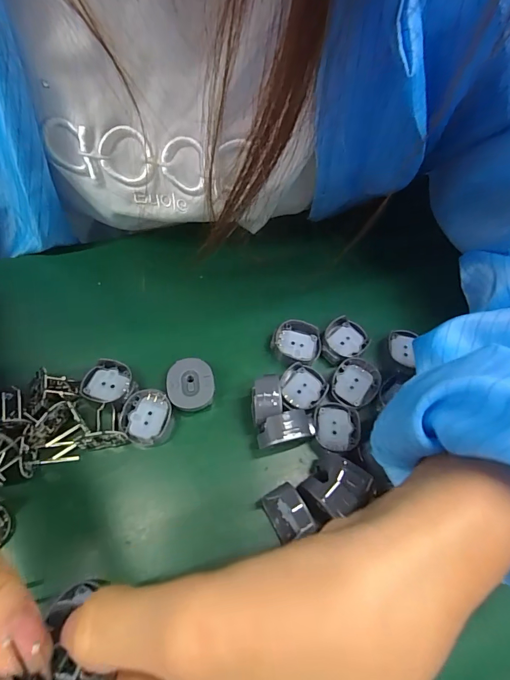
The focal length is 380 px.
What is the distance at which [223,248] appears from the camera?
25.3cm

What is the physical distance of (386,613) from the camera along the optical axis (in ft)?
0.27

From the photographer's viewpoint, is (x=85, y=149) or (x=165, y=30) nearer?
(x=165, y=30)

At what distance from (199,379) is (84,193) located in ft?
0.41

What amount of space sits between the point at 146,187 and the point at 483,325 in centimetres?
18.0

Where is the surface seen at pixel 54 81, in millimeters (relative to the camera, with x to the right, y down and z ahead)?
(-88, -114, 169)

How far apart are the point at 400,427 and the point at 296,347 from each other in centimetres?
9.7

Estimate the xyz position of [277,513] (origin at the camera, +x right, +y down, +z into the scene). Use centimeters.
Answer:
(1.1, 8.5, 18.7)

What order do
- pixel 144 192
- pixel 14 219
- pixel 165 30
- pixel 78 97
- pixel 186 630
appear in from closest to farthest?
pixel 186 630 < pixel 165 30 < pixel 78 97 < pixel 144 192 < pixel 14 219

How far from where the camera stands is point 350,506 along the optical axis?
0.17 metres

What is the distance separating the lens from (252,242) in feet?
0.83

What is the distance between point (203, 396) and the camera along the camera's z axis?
20.2cm

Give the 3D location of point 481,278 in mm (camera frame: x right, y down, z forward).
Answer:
(116, -32, 196)

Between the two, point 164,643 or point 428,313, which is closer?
point 164,643

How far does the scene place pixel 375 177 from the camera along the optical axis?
0.656 ft

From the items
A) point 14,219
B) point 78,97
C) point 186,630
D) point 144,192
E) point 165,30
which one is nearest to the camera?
point 186,630

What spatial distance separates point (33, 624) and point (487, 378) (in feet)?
0.49

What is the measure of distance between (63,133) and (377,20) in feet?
0.49

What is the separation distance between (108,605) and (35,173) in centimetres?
19.7

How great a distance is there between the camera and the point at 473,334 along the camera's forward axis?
16.5cm

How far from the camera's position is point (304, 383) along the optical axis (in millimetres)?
216

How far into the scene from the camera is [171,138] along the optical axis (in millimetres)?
188
